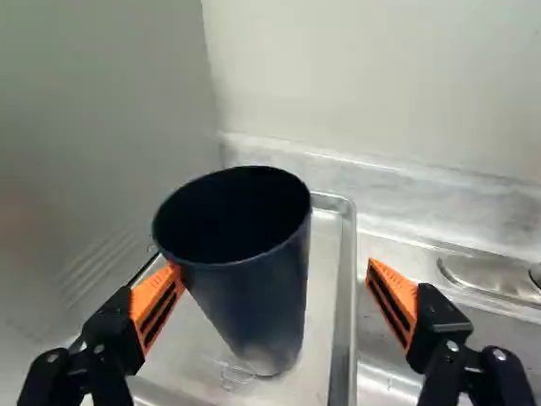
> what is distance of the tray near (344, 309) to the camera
23.8 cm
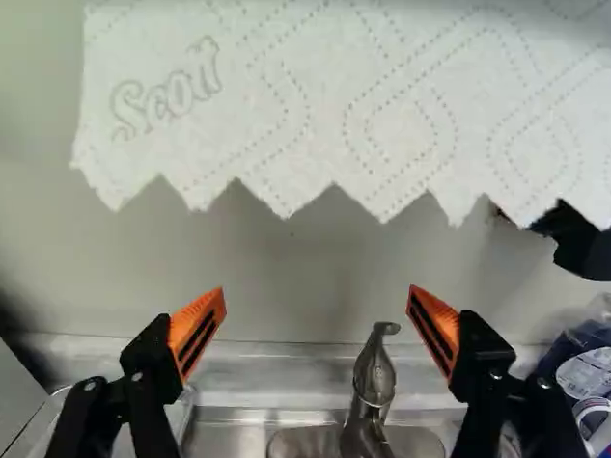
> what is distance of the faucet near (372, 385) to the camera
24.1 cm
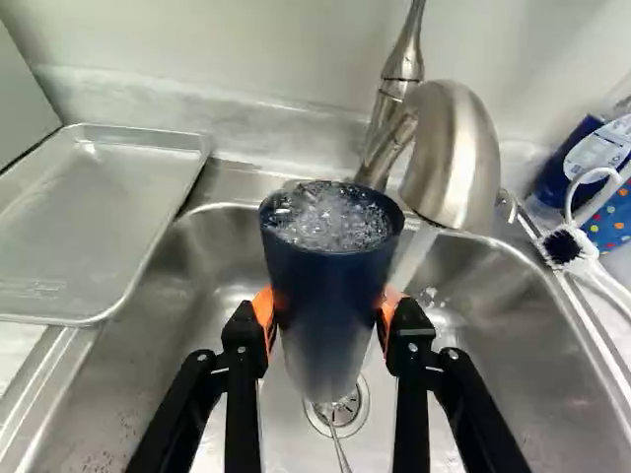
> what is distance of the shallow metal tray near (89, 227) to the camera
28.4 cm
